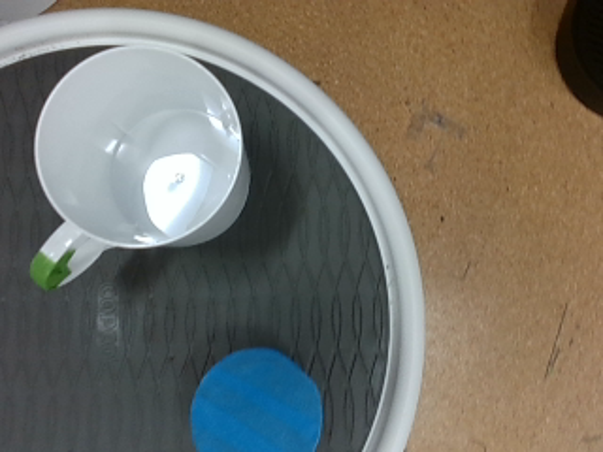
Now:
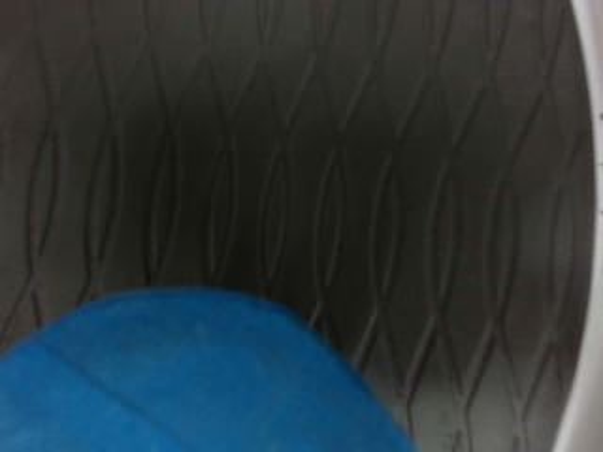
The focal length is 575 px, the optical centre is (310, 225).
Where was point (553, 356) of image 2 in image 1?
[379, 355]
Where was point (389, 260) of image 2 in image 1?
[316, 328]
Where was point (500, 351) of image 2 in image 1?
[359, 356]
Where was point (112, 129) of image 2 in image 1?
[213, 293]
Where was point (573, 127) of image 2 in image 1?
[376, 271]
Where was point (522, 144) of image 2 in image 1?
[359, 279]
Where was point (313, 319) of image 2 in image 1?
[291, 352]
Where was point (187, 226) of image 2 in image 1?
[243, 324]
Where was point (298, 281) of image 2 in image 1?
[284, 339]
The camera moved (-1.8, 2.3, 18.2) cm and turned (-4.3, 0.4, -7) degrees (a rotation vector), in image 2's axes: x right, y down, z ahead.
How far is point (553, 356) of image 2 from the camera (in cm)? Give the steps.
Same point in image 1: (379, 355)
Lens distortion: small
With the camera's turn undone = (379, 355) rotated by (4.3, -0.4, 7) degrees = (360, 317)
Shift in x = 360 - 553 = -193 px
Pixels from centre = 360 - 310 = 50 px
Depth = (focal length * move right - pixels from centre * move ahead) / shift = (575 * (-1.8) - 50 * 18.2) / (-193) = (-1035 - 910) / (-193) = -1945 / (-193) = 10.1 cm
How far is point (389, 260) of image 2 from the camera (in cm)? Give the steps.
Same point in image 1: (316, 328)
Lens distortion: small
With the camera's turn undone = (316, 328) rotated by (4.3, -0.4, 7) degrees = (302, 284)
Shift in x = 302 - 389 = -87 px
Pixels from centre = 302 - 310 = -8 px
Depth = (focal length * move right - pixels from centre * move ahead) / shift = (575 * (-1.8) - (-8) * 18.2) / (-87) = (-1035 - (-145.6)) / (-87) = -889.4 / (-87) = 10.2 cm
